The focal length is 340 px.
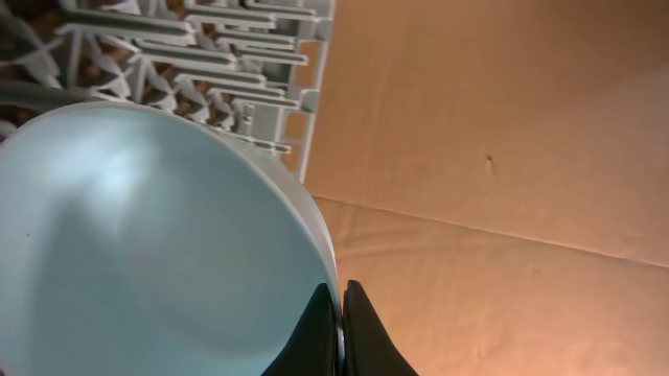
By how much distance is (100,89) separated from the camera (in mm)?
229

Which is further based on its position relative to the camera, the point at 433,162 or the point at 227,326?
the point at 433,162

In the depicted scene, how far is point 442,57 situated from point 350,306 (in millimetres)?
569

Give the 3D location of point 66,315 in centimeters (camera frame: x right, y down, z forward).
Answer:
(-10.2, 5.0, 12.9)

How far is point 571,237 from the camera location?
1.725ft

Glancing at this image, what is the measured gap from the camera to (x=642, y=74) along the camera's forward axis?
0.498 metres

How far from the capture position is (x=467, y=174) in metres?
0.557

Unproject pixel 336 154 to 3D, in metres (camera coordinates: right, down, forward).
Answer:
(0.008, -0.057, 0.605)

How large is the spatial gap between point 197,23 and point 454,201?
0.448 m

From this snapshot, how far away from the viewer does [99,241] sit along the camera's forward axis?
0.136 m

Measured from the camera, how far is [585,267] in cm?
52.3

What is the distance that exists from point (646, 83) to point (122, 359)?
69.5 cm

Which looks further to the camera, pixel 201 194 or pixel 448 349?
pixel 448 349

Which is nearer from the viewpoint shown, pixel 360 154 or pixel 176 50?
pixel 176 50

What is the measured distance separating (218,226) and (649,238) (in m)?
0.642

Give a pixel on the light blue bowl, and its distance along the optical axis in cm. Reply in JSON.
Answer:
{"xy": [137, 251], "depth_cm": 14.2}

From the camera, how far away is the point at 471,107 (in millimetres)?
553

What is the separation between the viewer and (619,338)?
0.519 m
